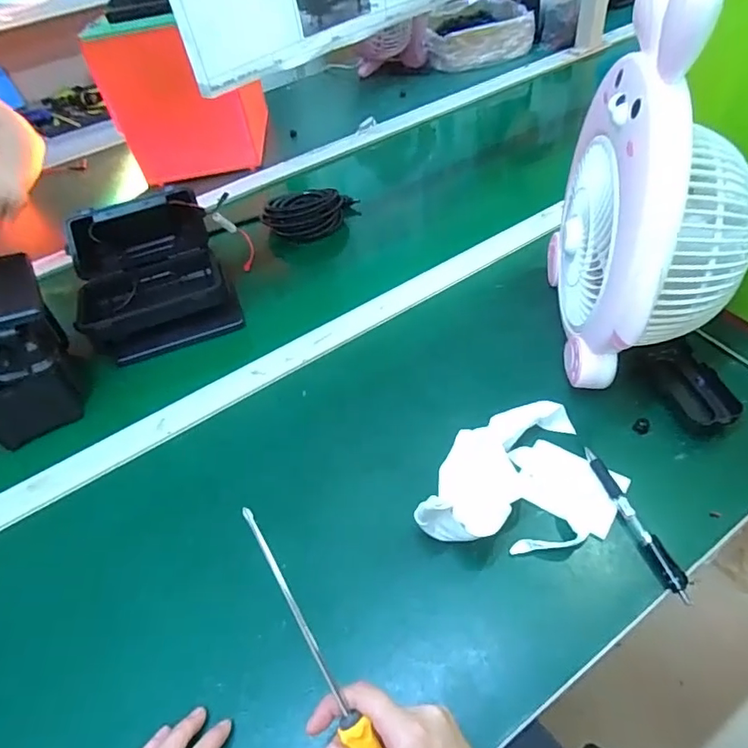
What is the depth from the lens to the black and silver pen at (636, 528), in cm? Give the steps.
Edge pixels: (586, 458), (689, 598)
Actual span across the line of sight ~ 14.6 cm
Span in pixels = sqrt((689 - 586)**2 + (598 - 458)**2) = 174 px
Focal length ~ 530 px
Distance from the camera = focal length * actual span / span in pixels = 530 * 14.6 / 174 = 44.5 cm
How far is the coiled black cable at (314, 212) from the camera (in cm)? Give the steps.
Edge pixels: (260, 220), (357, 203)
Actual span across the line of sight ~ 15.1 cm
Span in pixels = sqrt((357 - 260)**2 + (220 - 203)**2) = 98 px
Distance from the camera = focal length * actual span / span in pixels = 530 * 15.1 / 98 = 81.7 cm
